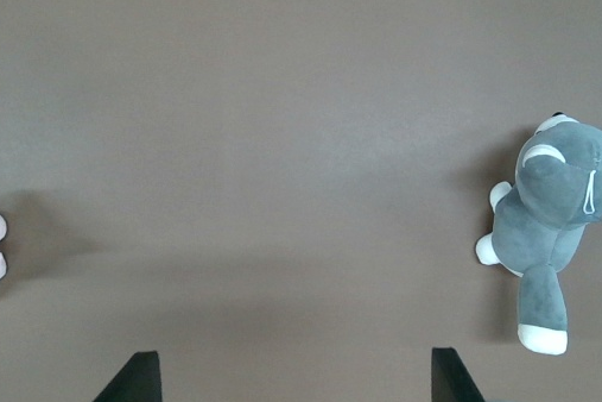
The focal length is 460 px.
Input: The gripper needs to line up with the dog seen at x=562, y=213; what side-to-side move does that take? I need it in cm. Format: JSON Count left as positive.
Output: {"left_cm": -26.8}
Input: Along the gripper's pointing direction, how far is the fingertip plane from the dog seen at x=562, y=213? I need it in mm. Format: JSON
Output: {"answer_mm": 330}
